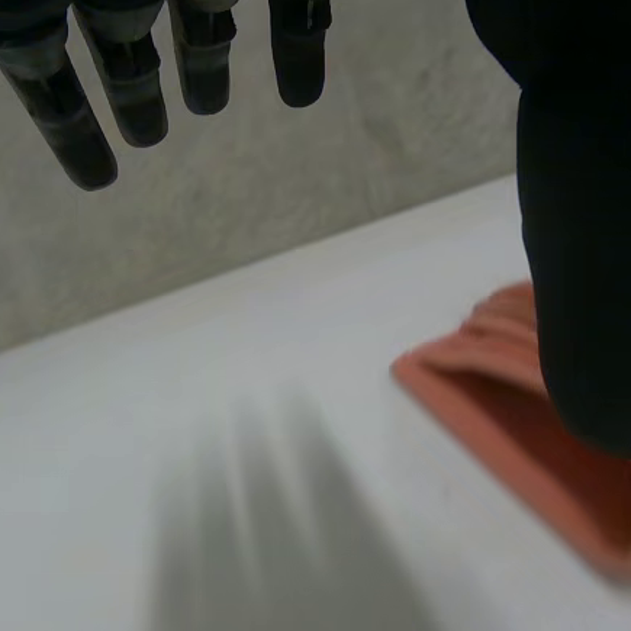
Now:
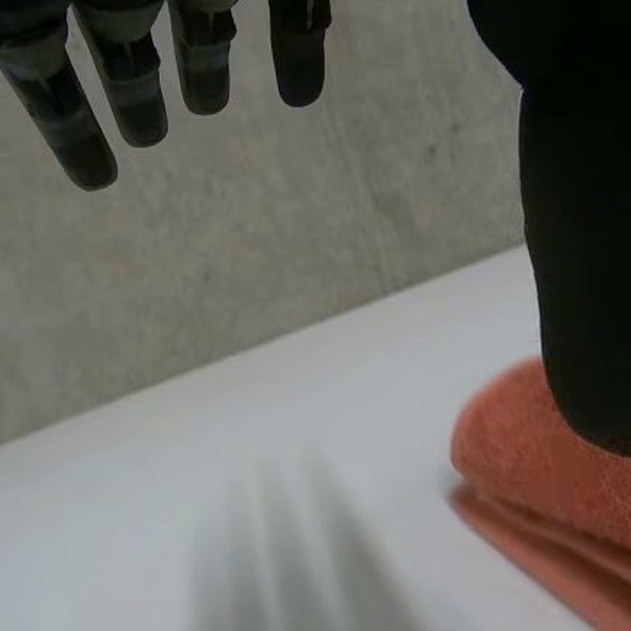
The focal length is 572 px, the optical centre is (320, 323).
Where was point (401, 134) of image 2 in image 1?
[394, 57]
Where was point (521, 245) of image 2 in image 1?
[509, 176]
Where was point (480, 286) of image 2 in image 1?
[467, 211]
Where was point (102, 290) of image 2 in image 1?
[92, 205]
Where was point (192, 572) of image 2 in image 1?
[192, 445]
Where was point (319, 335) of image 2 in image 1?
[308, 256]
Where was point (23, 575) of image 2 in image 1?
[26, 456]
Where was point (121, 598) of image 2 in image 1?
[124, 468]
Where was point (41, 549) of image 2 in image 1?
[41, 435]
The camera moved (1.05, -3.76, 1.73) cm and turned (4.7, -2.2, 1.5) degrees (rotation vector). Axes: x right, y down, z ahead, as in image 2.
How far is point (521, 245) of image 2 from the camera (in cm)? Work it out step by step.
Match in image 1: (509, 176)
Lens distortion: small
Corrected for the turn = (509, 176) rotated by (-4.7, 2.2, -1.5) degrees = (527, 218)
Shift in y = 218 - 245 = -27 px
Pixels from centre = 218 - 323 = -105 px
Depth = (focal length * move down - pixels from centre * move ahead) / shift = (572 * (-3.76) - (-105) * 1.73) / (-27) = (-2150.72 - (-181.65)) / (-27) = -1969.07 / (-27) = 72.9 cm
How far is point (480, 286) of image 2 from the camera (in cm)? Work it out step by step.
Match in image 1: (467, 211)
Lens distortion: small
Corrected for the turn = (467, 211) rotated by (-4.7, 2.2, -1.5) degrees = (486, 254)
Shift in y = 254 - 286 = -32 px
Pixels from centre = 254 - 323 = -69 px
Depth = (focal length * move down - pixels from centre * move ahead) / shift = (572 * (-3.76) - (-69) * 1.73) / (-32) = (-2150.72 - (-119.37)) / (-32) = -2031.35 / (-32) = 63.5 cm
